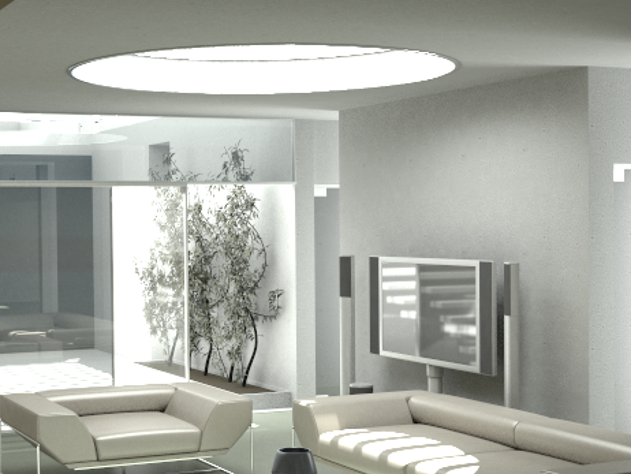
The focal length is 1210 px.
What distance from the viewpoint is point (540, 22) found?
6.01 m

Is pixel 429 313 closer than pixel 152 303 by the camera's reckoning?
Yes

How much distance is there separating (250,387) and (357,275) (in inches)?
88.3

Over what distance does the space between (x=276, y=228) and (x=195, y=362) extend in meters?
2.53

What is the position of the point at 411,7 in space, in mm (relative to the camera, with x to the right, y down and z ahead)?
(426, -1026, 5498)

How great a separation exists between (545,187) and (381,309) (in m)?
1.92

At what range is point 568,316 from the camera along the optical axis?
7954mm

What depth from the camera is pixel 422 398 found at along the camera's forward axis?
26.4 ft

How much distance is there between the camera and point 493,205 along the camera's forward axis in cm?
864

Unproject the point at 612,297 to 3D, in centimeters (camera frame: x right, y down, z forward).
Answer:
(187, 38, 788)

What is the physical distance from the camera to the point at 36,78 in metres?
7.79

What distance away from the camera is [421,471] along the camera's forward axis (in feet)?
21.8

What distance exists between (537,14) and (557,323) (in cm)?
283

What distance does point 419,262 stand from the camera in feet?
29.7

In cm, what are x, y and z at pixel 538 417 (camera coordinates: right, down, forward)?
(131, 106, 728)

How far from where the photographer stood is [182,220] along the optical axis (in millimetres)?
10700

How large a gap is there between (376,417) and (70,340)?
11.1 feet

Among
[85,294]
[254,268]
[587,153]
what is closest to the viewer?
[587,153]

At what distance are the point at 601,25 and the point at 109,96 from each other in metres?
4.08

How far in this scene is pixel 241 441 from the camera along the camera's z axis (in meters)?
9.61

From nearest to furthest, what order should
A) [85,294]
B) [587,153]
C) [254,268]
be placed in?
[587,153] < [85,294] < [254,268]

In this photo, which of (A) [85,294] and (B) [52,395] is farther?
(A) [85,294]
